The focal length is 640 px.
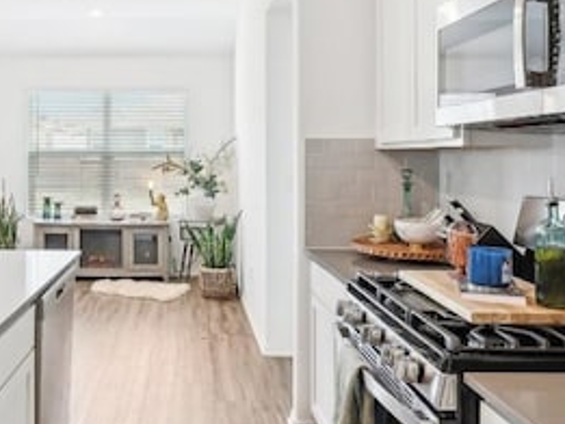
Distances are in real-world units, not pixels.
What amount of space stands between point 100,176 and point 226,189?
1.42 m

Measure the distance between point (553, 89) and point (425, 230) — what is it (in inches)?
47.7

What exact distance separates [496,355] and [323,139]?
1722 millimetres

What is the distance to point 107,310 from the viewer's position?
5268 mm

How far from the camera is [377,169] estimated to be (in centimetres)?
305

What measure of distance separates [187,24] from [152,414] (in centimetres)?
414

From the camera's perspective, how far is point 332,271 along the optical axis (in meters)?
2.49

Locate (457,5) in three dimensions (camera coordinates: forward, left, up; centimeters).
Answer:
(197, -51, 62)

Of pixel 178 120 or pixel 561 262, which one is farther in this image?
pixel 178 120

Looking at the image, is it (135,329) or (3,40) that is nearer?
(135,329)

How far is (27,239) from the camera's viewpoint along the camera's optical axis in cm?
653

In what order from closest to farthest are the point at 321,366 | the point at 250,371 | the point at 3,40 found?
the point at 321,366 → the point at 250,371 → the point at 3,40

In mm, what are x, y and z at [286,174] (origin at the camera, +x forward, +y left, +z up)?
(4319, -3, 263)

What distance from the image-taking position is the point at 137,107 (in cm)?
682

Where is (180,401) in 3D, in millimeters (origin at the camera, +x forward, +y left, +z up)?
(3418, 557, -989)

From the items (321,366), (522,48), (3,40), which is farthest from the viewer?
(3,40)

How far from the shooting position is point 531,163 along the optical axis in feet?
7.68

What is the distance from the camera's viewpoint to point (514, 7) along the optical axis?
1.62 metres

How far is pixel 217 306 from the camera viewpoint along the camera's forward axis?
5.61 m

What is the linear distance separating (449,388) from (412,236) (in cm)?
135

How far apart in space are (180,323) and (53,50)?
3.47 meters

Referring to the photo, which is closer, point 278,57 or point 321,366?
point 321,366

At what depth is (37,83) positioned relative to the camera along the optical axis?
6.63m
